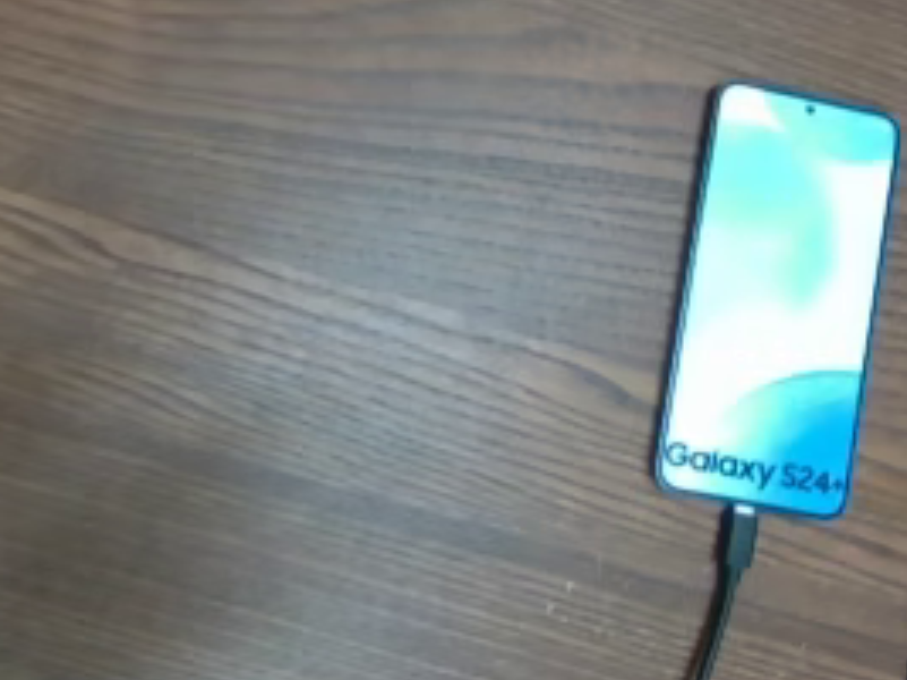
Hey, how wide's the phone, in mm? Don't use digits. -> seventy-six millimetres
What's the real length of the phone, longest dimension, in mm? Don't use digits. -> one hundred fifty-six millimetres
